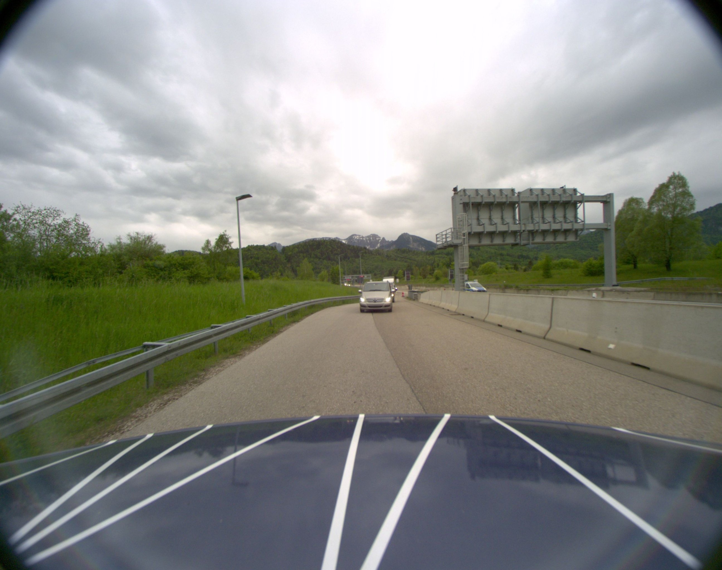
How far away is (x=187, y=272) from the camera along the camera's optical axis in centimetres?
1838

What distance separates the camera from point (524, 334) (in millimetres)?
7632

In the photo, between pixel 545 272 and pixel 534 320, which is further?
pixel 545 272

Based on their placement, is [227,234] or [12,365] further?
[227,234]

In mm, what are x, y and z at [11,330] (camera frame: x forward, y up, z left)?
(4914, -819, 6809)

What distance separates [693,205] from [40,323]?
63.2 meters

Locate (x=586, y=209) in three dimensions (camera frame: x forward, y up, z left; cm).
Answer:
(2254, 694, -1991)

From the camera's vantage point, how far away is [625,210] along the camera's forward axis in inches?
1819

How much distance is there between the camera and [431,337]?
310 inches

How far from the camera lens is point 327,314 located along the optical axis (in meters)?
15.4

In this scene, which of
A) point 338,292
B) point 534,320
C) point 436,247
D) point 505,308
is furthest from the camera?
point 338,292

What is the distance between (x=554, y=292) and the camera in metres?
28.3

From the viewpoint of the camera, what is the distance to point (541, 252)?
255ft

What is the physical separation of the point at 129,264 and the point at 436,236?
894 inches

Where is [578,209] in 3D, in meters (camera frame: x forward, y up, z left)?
(23.23, 7.12, -19.78)

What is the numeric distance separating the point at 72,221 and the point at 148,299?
11.3 meters

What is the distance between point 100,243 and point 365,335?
1675 centimetres

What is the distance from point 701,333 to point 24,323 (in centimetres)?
1141

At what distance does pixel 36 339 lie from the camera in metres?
4.74

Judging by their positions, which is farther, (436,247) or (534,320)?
(436,247)

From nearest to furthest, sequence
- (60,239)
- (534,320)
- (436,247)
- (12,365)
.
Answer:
(12,365) < (534,320) < (60,239) < (436,247)

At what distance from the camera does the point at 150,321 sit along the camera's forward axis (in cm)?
739

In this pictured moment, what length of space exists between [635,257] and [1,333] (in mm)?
68251
